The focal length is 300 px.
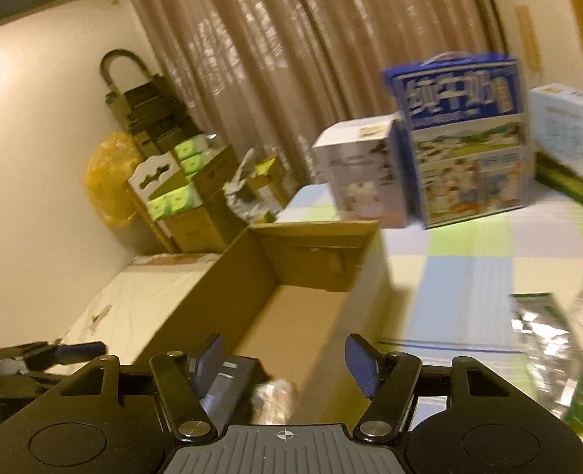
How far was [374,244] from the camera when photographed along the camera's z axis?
344mm

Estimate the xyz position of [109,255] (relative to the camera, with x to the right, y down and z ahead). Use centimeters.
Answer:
(-102.0, 8.6, 150.7)

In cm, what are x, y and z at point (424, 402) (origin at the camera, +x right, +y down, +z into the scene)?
(14.5, 17.4, 27.3)

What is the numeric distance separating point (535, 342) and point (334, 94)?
1.416 meters

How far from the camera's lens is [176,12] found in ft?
4.575

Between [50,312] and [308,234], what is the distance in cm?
153.1

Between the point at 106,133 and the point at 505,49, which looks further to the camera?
the point at 106,133

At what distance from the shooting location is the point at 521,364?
0.262 m

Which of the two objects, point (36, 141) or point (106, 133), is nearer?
point (36, 141)

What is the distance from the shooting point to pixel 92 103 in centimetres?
137.8

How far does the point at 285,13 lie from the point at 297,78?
0.375 m

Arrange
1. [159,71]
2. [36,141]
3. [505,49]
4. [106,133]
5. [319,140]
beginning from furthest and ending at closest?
[159,71] > [106,133] > [36,141] > [505,49] > [319,140]

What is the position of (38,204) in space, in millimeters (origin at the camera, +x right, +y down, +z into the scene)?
(-1273, -204, 1157)

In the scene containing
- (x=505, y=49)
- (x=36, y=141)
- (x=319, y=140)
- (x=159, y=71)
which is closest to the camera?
(x=319, y=140)

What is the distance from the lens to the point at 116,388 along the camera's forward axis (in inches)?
2.35

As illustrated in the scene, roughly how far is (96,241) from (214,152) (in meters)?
0.811

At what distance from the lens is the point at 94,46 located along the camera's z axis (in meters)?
1.330

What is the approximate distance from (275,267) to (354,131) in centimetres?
27.5

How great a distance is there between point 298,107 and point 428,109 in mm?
1290

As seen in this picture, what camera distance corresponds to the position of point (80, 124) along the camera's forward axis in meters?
1.334

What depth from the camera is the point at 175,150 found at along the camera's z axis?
146.1 centimetres

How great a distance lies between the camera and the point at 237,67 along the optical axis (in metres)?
1.526
